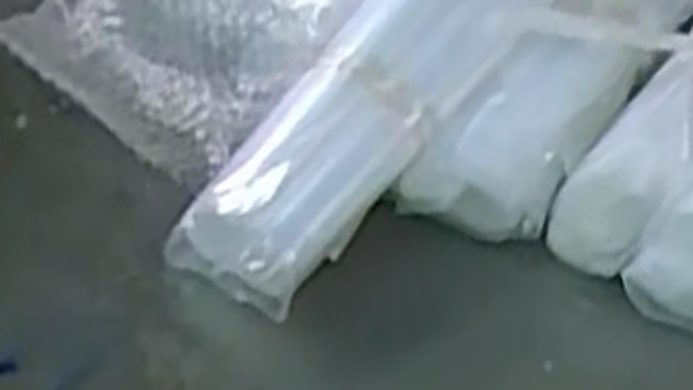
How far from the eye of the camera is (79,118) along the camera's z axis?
758mm

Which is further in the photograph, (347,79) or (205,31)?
(205,31)

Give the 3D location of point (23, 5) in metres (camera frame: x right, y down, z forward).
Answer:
(-0.192, -0.113, 0.861)

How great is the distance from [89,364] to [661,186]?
263 mm

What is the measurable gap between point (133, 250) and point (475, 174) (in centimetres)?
16.4

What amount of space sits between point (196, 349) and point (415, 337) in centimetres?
9.7

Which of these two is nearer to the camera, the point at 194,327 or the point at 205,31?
the point at 194,327

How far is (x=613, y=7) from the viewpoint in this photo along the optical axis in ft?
2.491

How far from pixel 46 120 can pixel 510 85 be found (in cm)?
25.4

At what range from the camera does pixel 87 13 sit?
2.756ft

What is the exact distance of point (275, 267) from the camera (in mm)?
638

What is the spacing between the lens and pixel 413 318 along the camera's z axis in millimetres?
655

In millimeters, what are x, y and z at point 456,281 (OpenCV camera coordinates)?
(51, 40, 675)

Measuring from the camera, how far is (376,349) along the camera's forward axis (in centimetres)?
64.3

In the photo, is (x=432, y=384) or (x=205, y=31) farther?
(x=205, y=31)

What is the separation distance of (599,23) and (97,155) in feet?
0.860

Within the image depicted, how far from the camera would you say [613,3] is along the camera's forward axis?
0.759m

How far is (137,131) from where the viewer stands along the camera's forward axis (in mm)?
776

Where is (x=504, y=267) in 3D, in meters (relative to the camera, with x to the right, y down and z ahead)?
(0.074, 0.034, 0.689)

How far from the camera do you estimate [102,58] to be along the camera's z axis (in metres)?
0.834
